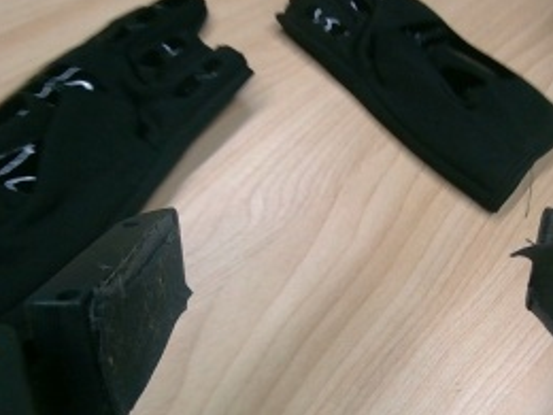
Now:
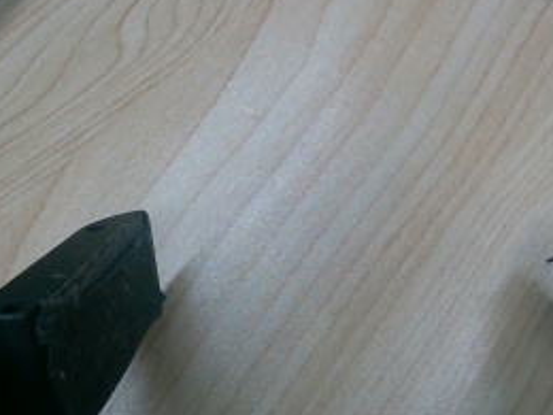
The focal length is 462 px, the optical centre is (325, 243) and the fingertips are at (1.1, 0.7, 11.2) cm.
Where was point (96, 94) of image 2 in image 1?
[237, 244]
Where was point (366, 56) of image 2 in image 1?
[386, 241]
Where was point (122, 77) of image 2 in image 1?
[251, 234]
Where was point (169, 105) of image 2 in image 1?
[278, 256]
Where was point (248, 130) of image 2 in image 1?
[320, 279]
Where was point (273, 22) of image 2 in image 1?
[336, 211]
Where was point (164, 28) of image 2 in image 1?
[275, 205]
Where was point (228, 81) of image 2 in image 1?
[310, 247]
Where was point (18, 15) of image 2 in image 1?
[190, 183]
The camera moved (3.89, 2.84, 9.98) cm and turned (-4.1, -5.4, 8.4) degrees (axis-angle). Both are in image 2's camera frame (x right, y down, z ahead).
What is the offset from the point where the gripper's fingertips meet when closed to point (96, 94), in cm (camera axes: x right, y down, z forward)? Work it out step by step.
In image 1: (237, 244)
Lens distortion: small
Without the rotation = (237, 244) rotated by (4.1, 5.4, -8.4) degrees = (280, 221)
Disparity in x = 280 − 96 = 184 px
Pixels from centre = 280 − 325 = -45 px
Depth = (focal length × move right − pixels from centre × move ahead) ÷ disparity = (462 × 3.89 − (-45) × 9.98) ÷ 184 = (1797.18 − (-449.1)) ÷ 184 = 2246.28 ÷ 184 = 12.2 cm
Right of the camera = (x − centre x) × depth ÷ focal length = (96 − 325) × 12.2 ÷ 462 = -6.0 cm
Down from the camera = (y − centre y) × depth ÷ focal length = (94 − 243) × 12.2 ÷ 462 = -3.9 cm
From the fingertips = (right, down, depth) − fingertips = (-6.0, -3.9, 12.2) − (1.1, 0.7, 11.2) = (-7.1, -4.6, 1.0) cm
If I closed now, would that point be between the fingertips? no
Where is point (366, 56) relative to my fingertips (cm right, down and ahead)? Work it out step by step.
In image 1: (386, 241)
Lens distortion: small
Without the rotation = (386, 241) rotated by (4.1, 5.4, -8.4) degrees = (428, 195)
Disparity in y = 195 − 56 = 139 px
Pixels from centre = 195 − 243 = -48 px
Depth = (focal length × move down − pixels from centre × move ahead) ÷ disparity = (462 × 2.84 − (-48) × 9.98) ÷ 139 = (1312.08 − (-479.04)) ÷ 139 = 1791.12 ÷ 139 = 12.9 cm
Right of the camera = (x − centre x) × depth ÷ focal length = (366 − 325) × 12.9 ÷ 462 = 1.1 cm
Down from the camera = (y − centre y) × depth ÷ focal length = (56 − 243) × 12.9 ÷ 462 = -5.2 cm
From the fingertips = (right, down, depth) − fingertips = (1.1, -5.2, 12.9) − (1.1, 0.7, 11.2) = (0.0, -5.9, 1.7) cm
If I closed now, would that point be between the fingertips? no
